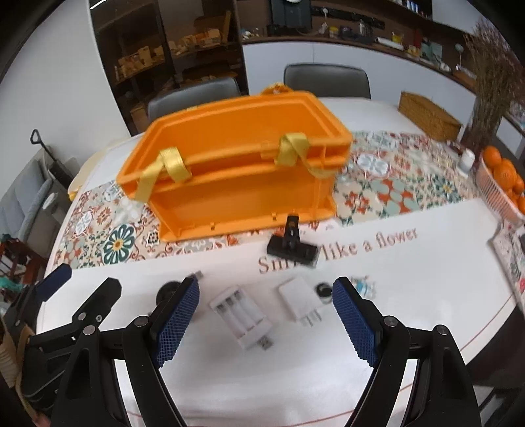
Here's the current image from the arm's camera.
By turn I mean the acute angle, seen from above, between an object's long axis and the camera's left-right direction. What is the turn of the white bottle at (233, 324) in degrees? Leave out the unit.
51
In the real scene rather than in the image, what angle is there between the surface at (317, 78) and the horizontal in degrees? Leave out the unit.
68
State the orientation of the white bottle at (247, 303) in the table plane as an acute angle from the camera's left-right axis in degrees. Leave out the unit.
53
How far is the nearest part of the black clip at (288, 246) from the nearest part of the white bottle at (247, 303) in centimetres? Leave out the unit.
6.3
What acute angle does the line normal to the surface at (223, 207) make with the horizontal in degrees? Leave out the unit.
1
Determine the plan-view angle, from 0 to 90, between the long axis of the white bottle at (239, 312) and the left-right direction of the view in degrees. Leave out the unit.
52
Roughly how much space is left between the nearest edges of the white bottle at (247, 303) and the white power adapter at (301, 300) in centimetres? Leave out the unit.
3.0
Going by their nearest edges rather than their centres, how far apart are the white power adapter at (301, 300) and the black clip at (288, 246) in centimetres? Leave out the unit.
2.4
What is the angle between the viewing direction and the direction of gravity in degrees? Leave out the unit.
40
